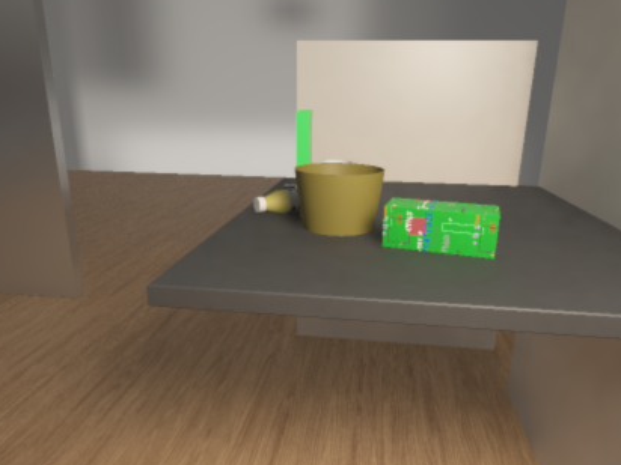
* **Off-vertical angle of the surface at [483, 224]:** 0 degrees
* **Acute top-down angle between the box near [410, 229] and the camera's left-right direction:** 20 degrees
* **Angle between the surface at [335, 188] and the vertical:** 7 degrees
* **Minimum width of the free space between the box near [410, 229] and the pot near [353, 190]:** 3.1 cm
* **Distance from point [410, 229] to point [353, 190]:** 11.9 cm
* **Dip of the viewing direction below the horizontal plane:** 16 degrees
